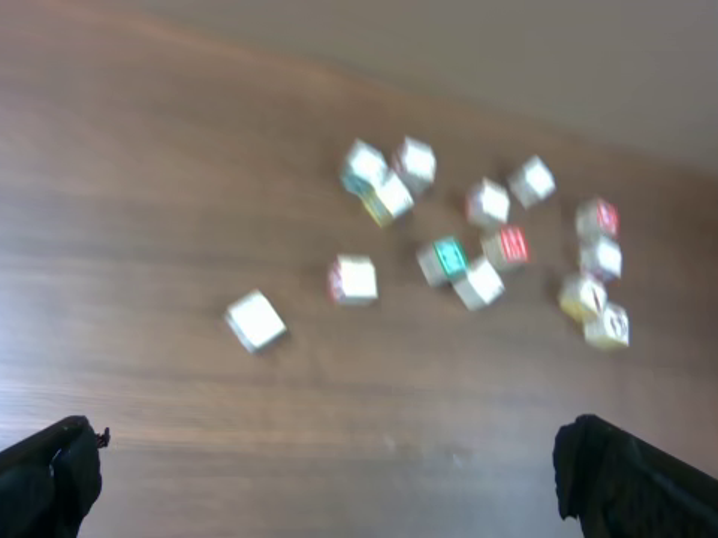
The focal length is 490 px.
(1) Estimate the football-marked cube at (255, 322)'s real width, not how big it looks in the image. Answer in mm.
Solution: About 36 millimetres
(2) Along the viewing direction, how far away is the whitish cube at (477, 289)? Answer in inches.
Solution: About 17.9 inches
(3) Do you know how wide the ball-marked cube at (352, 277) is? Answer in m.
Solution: About 0.040 metres
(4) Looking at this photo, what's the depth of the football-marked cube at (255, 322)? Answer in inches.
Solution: About 14.8 inches
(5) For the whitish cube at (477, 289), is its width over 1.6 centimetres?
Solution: Yes
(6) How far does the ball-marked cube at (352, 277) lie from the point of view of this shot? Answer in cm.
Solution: About 41.4 centimetres
